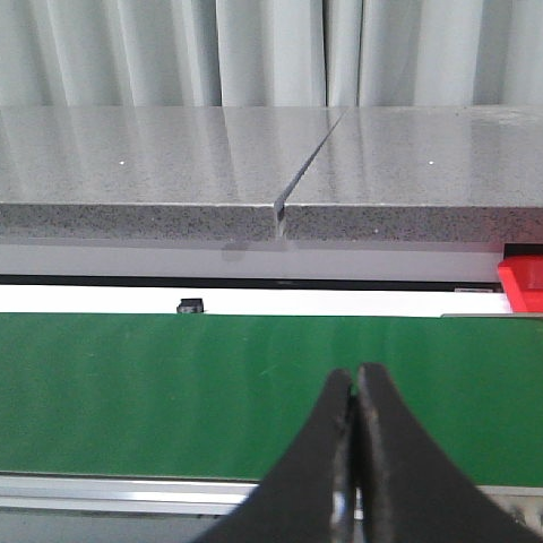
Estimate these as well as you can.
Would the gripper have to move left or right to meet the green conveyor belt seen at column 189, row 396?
Left, that's it.
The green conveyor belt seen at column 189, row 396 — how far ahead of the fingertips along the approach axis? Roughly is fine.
17 cm in the pointing direction.
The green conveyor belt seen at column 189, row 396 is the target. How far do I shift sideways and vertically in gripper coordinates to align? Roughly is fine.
Shift 9 cm left and 11 cm down.
